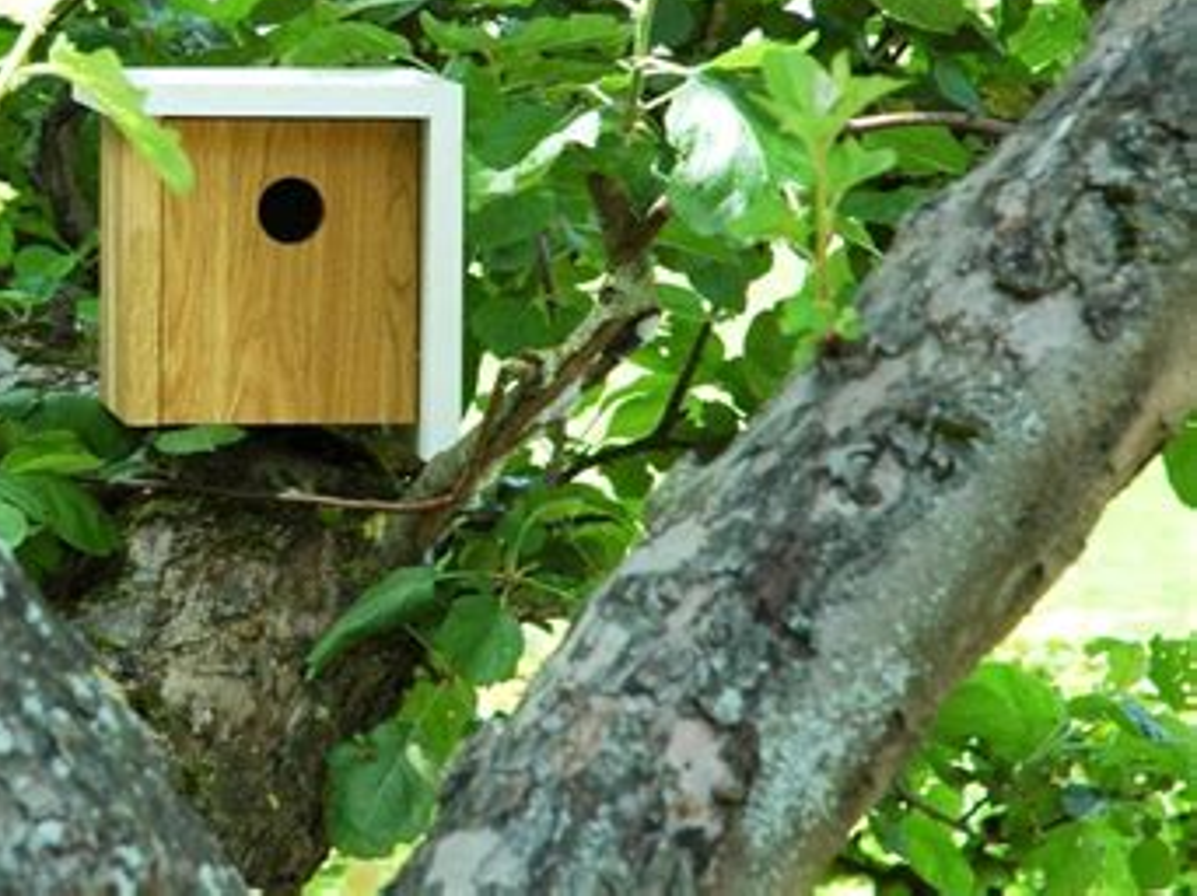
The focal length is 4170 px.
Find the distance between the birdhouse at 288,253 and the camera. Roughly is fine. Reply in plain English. Depth: 6 feet.
